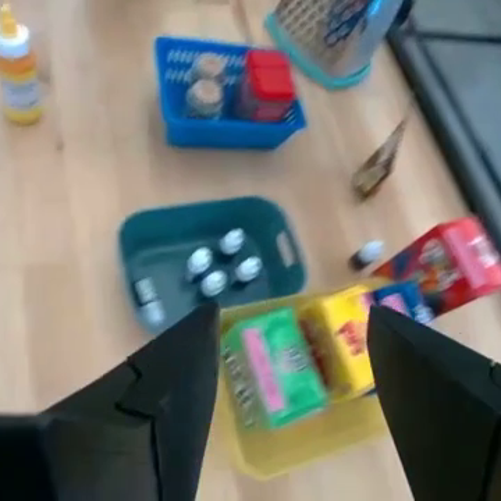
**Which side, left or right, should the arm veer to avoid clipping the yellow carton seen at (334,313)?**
Left.

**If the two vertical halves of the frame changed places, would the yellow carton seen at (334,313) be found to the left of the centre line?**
Yes.

